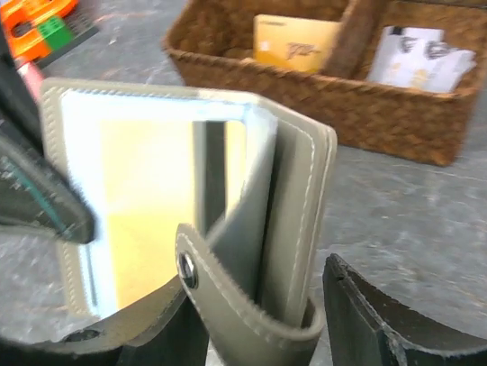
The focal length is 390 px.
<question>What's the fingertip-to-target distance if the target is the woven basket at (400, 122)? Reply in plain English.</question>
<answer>From the end effector fingertips to the woven basket at (400, 122) it is 0.190 m.</answer>
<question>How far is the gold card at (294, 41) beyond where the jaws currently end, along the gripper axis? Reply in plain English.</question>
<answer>In the gripper's forward direction, the gap from the tips to the gold card at (294, 41) measures 0.282 m.</answer>
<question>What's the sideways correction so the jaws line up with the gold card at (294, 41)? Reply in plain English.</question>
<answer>Measured sideways from the fingers, the position of the gold card at (294, 41) is 0.022 m to the right.</answer>
